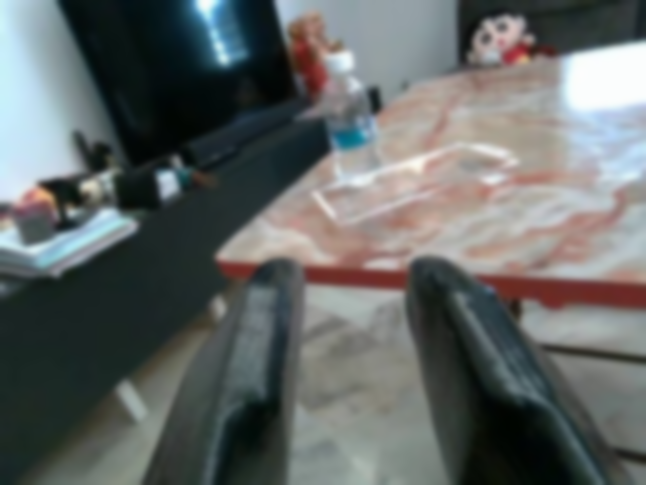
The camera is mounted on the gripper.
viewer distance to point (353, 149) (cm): 44.6
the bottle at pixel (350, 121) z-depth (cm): 43.3
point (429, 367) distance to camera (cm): 8.4
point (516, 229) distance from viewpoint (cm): 31.1
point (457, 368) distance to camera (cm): 6.5
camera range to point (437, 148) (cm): 52.4
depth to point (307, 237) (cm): 38.7
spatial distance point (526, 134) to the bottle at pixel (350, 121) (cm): 22.6
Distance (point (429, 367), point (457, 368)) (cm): 2.0
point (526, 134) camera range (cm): 49.0
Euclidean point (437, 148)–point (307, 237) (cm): 24.5
